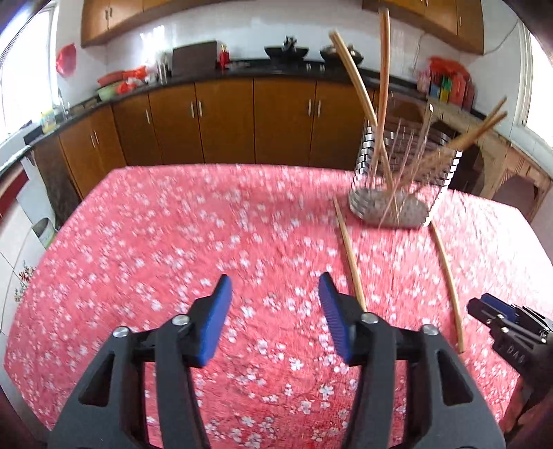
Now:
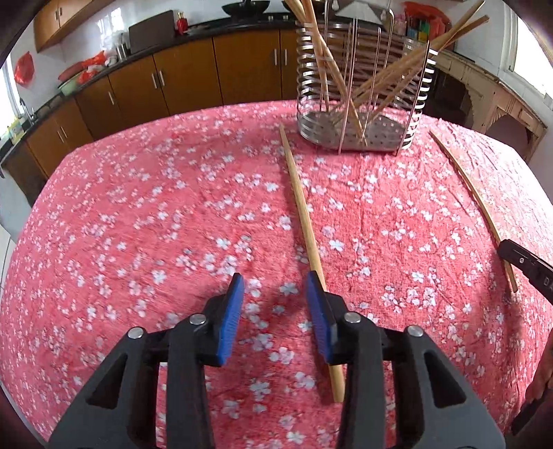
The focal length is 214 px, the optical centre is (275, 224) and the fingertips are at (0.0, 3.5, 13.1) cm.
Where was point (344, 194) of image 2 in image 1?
[381, 262]
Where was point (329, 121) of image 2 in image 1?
[372, 199]
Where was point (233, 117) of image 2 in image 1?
[293, 181]
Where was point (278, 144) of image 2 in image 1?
[334, 215]
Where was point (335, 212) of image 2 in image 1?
[375, 276]
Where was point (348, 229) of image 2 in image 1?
[383, 287]
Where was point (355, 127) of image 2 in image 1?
[391, 207]
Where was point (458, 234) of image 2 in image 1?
[456, 292]
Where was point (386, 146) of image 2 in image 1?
[411, 223]
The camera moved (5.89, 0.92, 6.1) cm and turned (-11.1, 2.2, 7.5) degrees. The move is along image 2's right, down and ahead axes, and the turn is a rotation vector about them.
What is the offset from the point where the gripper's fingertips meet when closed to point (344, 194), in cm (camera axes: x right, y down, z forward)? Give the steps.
Same point in image 1: (381, 262)
Lens distortion: too large to triangulate
Depth by eye ≈ 17.3 cm
Right of the camera ≈ 5.8 cm
Down from the camera ≈ -2.5 cm
From the fingertips = (right, down, depth) - fingertips = (5.8, -2.5, 17.3) - (0.0, 3.5, 13.1) = (5.8, -6.0, 4.2) cm
Is that point where the fingertips would close? no
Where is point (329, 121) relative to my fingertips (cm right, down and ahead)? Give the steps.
Same point in image 1: (372, 199)
Lens distortion: too large to triangulate
Depth by eye ≈ 21.9 cm
Right of the camera ≈ 6.2 cm
Down from the camera ≈ -11.8 cm
From the fingertips = (right, down, depth) - fingertips = (6.2, -11.8, 21.9) - (0.0, 3.5, 13.1) = (6.2, -15.3, 8.8) cm
Is that point where the fingertips would close? no
